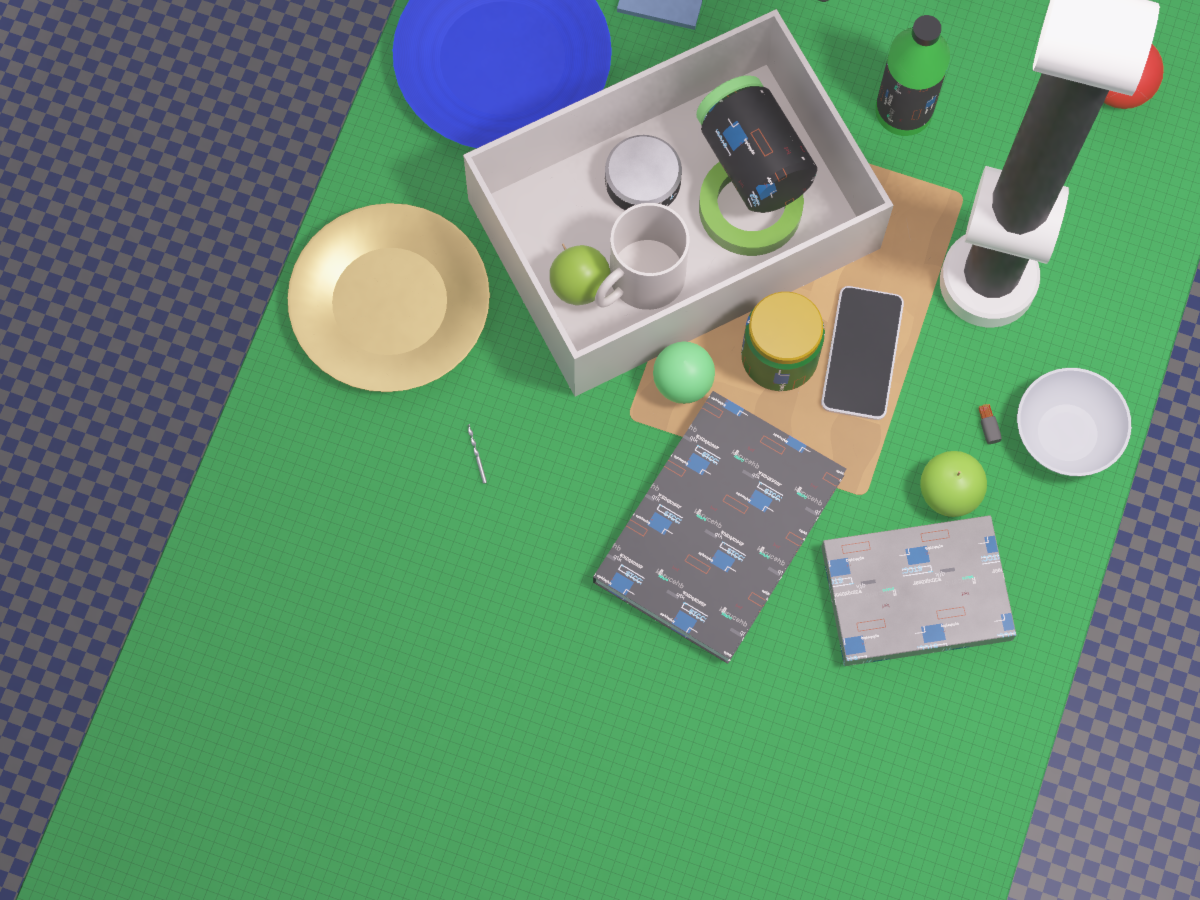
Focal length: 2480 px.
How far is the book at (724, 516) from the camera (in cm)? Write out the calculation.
Real size ≈ 24.8 cm
Opposite edges: (659, 622), (778, 429)
Apparent size = √((778 - 659)² + (622 - 429)²) = 227 px
Distance = focal length × real size / apparent size = 2480 × 24.8 / 227 = 270.9 cm
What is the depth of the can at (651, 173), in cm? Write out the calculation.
Real size ≈ 8.4 cm
Opposite edges: (605, 173), (681, 173)
Apparent size = 681 - 605 = 76 px
Distance = focal length × real size / apparent size = 2480 × 8.4 / 76 = 274.1 cm
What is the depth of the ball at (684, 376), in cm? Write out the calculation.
Real size ≈ 6.5 cm
Opposite edges: (684, 342), (684, 403)
Apparent size = 403 - 342 = 61 px
Distance = focal length × real size / apparent size = 2480 × 6.5 / 61 = 264.3 cm
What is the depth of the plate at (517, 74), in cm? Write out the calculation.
Real size ≈ 23.7 cm
Opposite edges: (396, 74), (607, 74)
Apparent size = 607 - 396 = 211 px
Distance = focal length × real size / apparent size = 2480 × 23.7 / 211 = 278.6 cm
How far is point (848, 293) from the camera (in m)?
2.715
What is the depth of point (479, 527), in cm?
264.1
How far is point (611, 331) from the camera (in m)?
2.706
